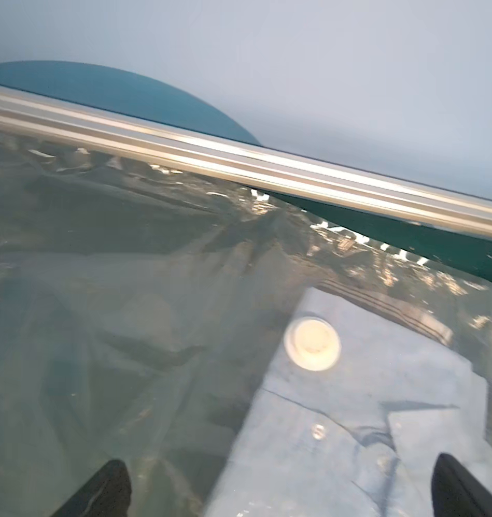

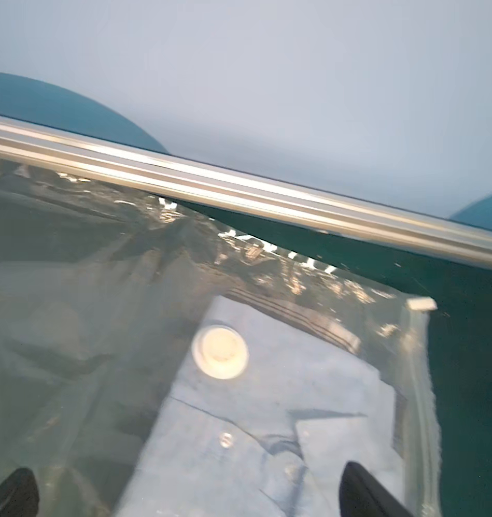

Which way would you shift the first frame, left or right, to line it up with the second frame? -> left
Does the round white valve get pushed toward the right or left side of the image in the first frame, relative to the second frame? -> right
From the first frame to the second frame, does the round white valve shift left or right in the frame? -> left
